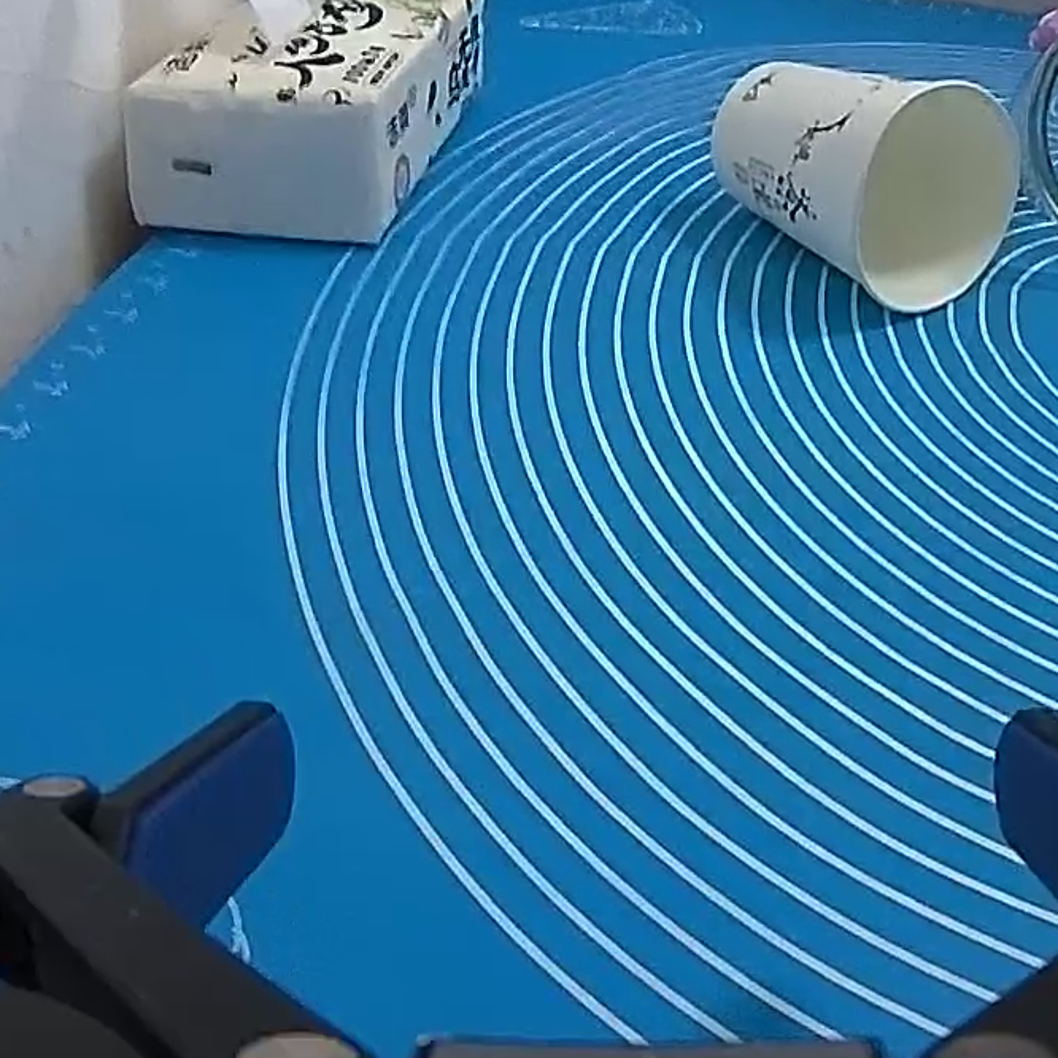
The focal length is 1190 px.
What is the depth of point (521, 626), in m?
0.24
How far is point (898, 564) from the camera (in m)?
0.26
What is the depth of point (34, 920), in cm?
7.6
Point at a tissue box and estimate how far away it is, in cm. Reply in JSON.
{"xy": [307, 135], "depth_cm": 34.4}
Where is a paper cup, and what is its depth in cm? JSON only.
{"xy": [888, 178], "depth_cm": 32.4}
